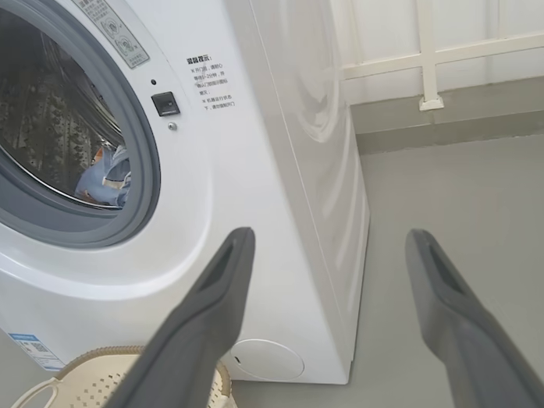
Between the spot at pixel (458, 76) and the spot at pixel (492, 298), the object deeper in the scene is the spot at pixel (458, 76).
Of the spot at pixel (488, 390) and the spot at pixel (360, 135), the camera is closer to the spot at pixel (488, 390).
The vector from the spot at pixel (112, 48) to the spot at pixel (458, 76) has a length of 46 inches.
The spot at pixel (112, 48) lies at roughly 15 inches from the camera.
